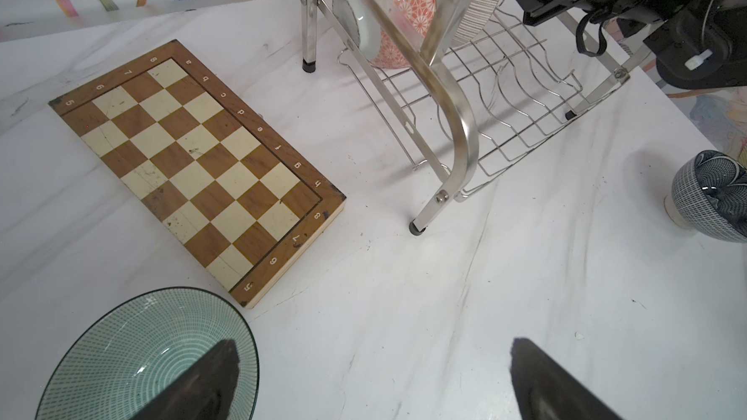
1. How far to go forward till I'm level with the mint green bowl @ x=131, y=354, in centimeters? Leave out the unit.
7
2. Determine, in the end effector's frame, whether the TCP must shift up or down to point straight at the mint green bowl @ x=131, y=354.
down
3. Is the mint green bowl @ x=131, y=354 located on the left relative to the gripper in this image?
Yes.
